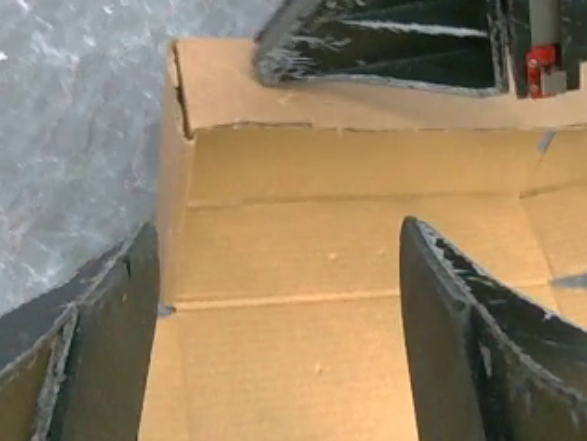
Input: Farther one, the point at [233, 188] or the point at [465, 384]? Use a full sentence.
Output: Between the point at [233, 188] and the point at [465, 384], the greater distance from the camera belongs to the point at [233, 188].
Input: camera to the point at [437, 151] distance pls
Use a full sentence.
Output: In camera coordinates, the point at [437, 151] has a depth of 31.3 cm.
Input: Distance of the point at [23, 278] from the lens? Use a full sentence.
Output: By my estimate, the point at [23, 278] is 28.8 cm from the camera.
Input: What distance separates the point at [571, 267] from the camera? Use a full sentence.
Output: The point at [571, 267] has a depth from the camera of 34.3 cm.
